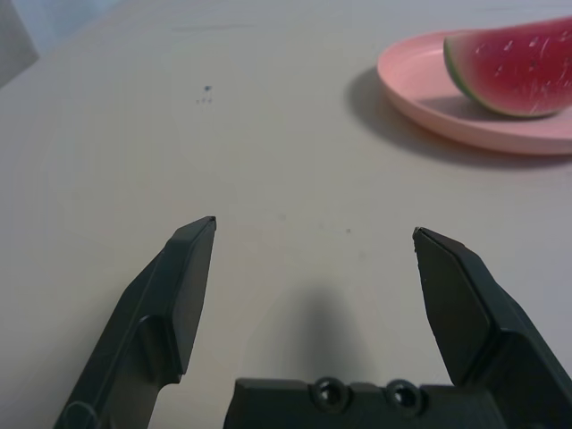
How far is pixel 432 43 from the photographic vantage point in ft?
0.98

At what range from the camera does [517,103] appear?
8.96 inches

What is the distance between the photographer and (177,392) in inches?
5.43

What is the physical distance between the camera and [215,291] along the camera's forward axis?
0.554ft

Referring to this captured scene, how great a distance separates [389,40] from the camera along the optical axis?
35.3 centimetres

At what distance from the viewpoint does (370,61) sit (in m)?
0.33

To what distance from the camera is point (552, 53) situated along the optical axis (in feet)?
0.70

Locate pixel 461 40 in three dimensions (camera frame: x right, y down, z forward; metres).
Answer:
(0.112, -0.113, 0.224)

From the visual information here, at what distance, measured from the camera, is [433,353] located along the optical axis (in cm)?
13.7

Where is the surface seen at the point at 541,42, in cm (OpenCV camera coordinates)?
(15.5, -10.6, 21.4)

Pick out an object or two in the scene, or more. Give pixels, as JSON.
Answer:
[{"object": "pink plate", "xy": [466, 116]}]
